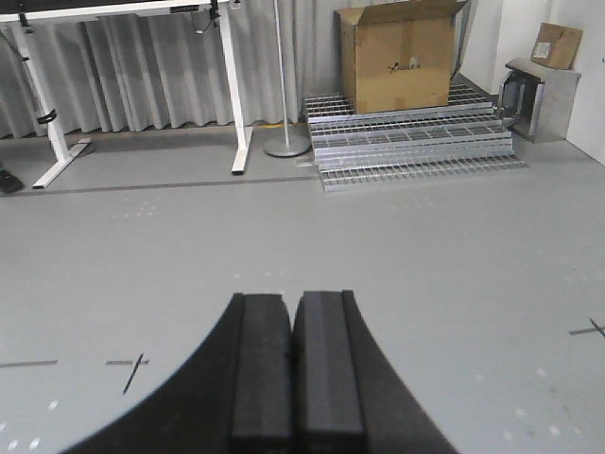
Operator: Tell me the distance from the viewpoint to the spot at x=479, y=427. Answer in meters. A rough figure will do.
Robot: 1.08 meters
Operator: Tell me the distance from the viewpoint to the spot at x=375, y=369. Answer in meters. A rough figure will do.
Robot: 0.12 meters
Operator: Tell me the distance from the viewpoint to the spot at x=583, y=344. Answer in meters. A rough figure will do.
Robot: 1.26 meters
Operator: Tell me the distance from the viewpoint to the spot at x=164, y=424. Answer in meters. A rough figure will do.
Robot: 0.09 meters
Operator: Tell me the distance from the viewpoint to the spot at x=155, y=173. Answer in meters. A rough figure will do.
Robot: 2.47 meters
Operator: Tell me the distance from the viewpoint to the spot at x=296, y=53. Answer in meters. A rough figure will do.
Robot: 2.84 meters
